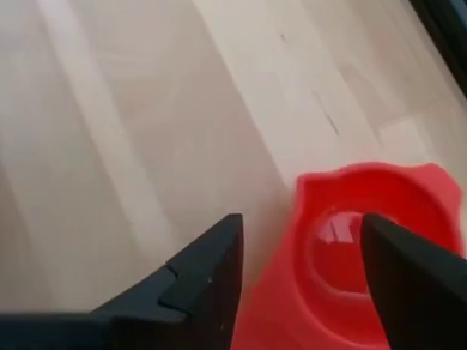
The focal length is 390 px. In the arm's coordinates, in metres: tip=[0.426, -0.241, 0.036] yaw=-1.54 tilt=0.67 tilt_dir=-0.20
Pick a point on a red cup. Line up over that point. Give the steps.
Red cup: pixel (333, 266)
Spot straight below the gripper: (289, 246)
Offset right in the image ≈ 0.018 m
Offset up in the image ≈ -0.006 m
Image right, in the arm's axes = (cos(yaw), sin(yaw)) = (cos(-1.54), sin(-1.54)) = (0.031, -1.000)
Image up, in the arm's axes = (-sin(yaw), cos(yaw)) = (1.000, 0.031)
Move = offset right × image right + offset up × image up = 0.018 × (0.031, -1.000) + (-0.006) × (1.000, 0.031) = (-0.005, -0.018) m
New position = tip + move = (0.426, -0.241) + (-0.005, -0.018) = (0.421, -0.259) m
Length of the move = √((-0.005)² + (-0.018)²) = 0.019 m
Lined up before moving (within 0.02 m)? 0.019 < 0.02, so yes
